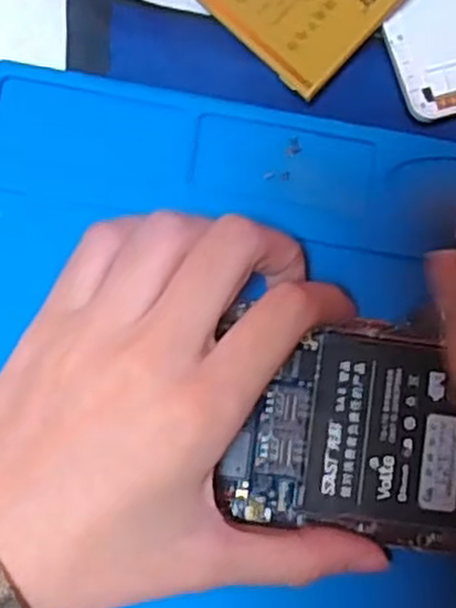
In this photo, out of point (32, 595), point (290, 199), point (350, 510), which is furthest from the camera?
point (290, 199)

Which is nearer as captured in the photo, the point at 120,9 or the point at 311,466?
the point at 311,466

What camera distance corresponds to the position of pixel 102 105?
25.6 cm

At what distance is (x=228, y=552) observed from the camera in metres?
0.21

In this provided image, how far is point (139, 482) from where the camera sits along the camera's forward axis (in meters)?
0.20

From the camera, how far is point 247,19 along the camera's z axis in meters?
0.26

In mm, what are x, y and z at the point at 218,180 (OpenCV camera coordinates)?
(-3, -40, 256)

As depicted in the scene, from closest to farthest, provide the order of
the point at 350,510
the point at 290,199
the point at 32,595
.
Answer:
1. the point at 32,595
2. the point at 350,510
3. the point at 290,199

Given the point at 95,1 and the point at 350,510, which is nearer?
the point at 350,510

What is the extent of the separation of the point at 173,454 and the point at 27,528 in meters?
0.04

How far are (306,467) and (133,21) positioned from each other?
15.5 cm

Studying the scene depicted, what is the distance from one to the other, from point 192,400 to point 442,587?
11.2cm

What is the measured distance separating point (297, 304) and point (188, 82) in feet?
0.31

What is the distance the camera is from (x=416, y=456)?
239mm

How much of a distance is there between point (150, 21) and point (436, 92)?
0.318 ft

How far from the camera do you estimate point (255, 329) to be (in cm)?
20.4

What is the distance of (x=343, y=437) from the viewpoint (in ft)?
0.78

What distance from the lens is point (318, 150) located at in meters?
0.26

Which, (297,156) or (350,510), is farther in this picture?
(297,156)

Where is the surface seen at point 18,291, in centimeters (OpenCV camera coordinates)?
(-6.6, -0.3, 24.7)

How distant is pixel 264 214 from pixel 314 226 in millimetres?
17

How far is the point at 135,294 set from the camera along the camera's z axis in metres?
0.21

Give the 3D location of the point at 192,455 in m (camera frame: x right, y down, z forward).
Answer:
(-0.009, 0.039, 0.196)
